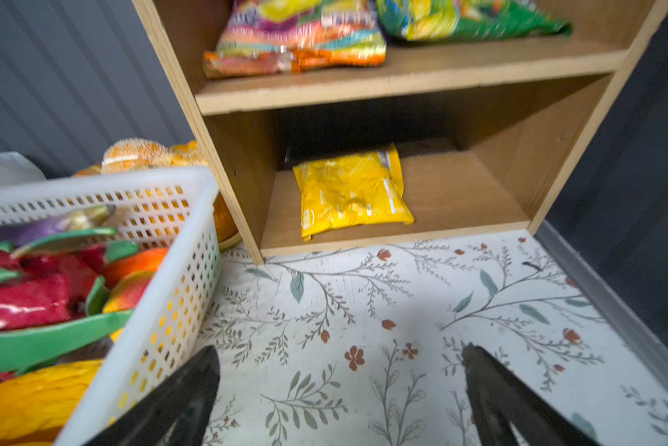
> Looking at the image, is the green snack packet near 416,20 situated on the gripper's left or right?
right
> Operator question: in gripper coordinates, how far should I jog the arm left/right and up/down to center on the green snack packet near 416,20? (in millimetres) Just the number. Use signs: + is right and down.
(66, -132)
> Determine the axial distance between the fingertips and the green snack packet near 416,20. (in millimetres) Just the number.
198
